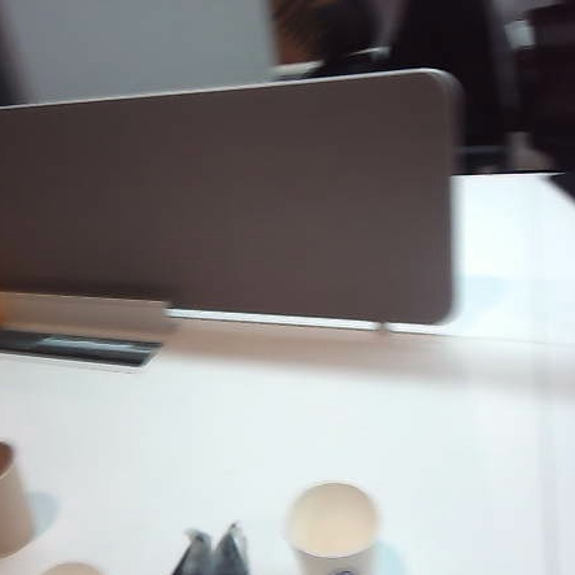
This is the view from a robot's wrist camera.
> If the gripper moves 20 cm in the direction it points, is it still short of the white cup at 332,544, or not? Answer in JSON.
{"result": true}
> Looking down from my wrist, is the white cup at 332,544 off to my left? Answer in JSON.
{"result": false}
